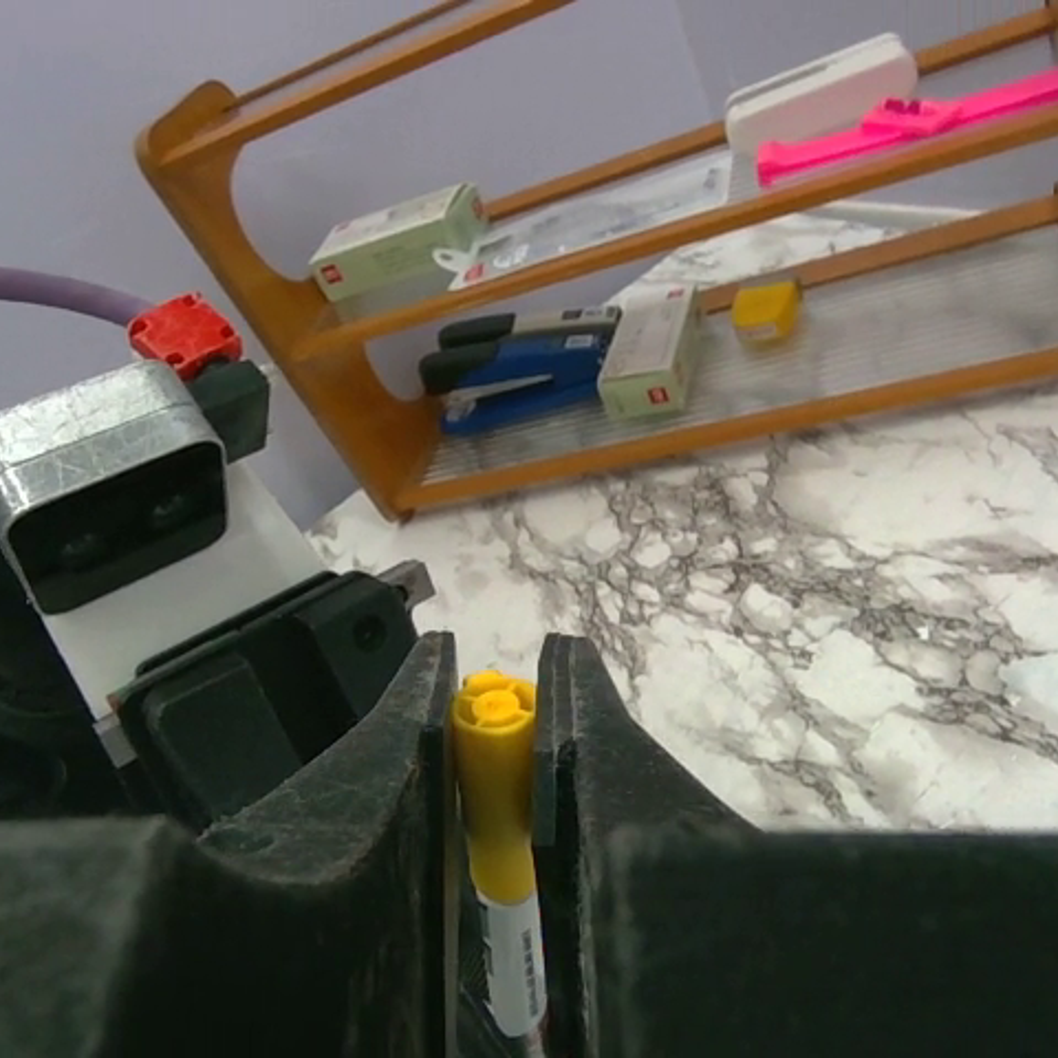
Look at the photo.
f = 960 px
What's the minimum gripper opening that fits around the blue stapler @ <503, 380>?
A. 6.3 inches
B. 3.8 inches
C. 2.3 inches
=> C
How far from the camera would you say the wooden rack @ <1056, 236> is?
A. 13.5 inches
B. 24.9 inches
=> B
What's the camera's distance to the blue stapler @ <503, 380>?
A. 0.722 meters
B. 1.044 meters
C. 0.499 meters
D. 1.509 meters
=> A
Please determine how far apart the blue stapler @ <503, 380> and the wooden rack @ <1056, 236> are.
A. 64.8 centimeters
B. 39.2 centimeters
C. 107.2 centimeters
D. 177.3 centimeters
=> B
